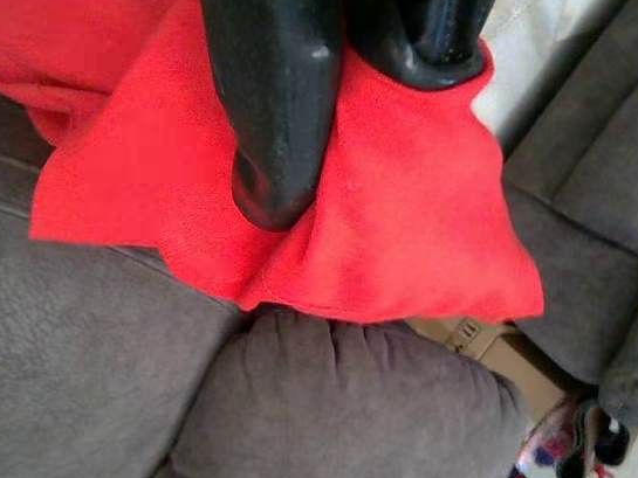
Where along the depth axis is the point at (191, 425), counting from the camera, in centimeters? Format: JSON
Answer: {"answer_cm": 30.2}
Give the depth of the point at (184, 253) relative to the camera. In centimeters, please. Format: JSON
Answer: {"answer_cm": 11.8}
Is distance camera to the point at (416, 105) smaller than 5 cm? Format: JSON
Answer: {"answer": false}
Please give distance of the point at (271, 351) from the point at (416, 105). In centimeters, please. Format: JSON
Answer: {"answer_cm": 24.3}
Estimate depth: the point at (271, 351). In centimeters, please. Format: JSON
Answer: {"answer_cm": 28.8}
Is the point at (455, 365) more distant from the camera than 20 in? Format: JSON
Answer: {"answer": false}
